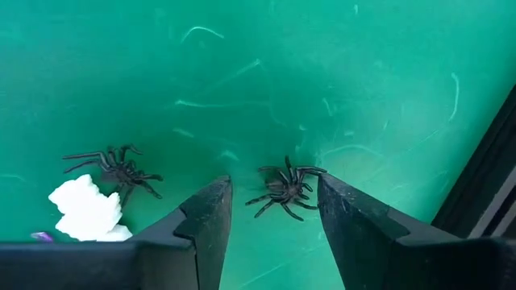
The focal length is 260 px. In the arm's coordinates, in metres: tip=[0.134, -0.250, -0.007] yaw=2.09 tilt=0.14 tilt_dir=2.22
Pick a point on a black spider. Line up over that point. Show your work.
Black spider: pixel (287, 191)
Going straight down, the gripper lands at: (280, 185)
Offset right in the image ≈ 0.002 m
Offset up in the image ≈ -0.004 m
Image right, in the arm's axes = (cos(yaw), sin(yaw)) = (cos(2.09), sin(2.09)) = (-0.496, 0.868)
Image up, in the arm's axes = (-sin(yaw), cos(yaw)) = (-0.868, -0.496)
Move = offset right * image right + offset up * image up = 0.002 * (-0.496, 0.868) + (-0.004) * (-0.868, -0.496) = (0.002, 0.004) m
New position = tip + move = (0.134, -0.250) + (0.002, 0.004) = (0.136, -0.246) m
Distance to move = sqrt(0.002^2 + 0.004^2) = 0.004 m
Lined up already (within 0.02 m)? 0.004 < 0.02, so yes
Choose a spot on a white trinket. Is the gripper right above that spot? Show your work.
White trinket: pixel (85, 213)
Going straight down, the gripper lands at: (280, 185)
Offset right in the image ≈ -0.074 m
Offset up in the image ≈ -0.001 m
Image right, in the arm's axes = (cos(yaw), sin(yaw)) = (cos(2.09), sin(2.09)) = (-0.496, 0.868)
Image up, in the arm's axes = (-sin(yaw), cos(yaw)) = (-0.868, -0.496)
Move = offset right * image right + offset up * image up = -0.074 * (-0.496, 0.868) + (-0.001) * (-0.868, -0.496) = (0.038, -0.064) m
New position = tip + move = (0.134, -0.250) + (0.038, -0.064) = (0.172, -0.314) m
Distance to move = sqrt(0.038^2 + (-0.064)^2) = 0.074 m
Lined up (within 0.02 m)? 0.074 >= 0.02, so no
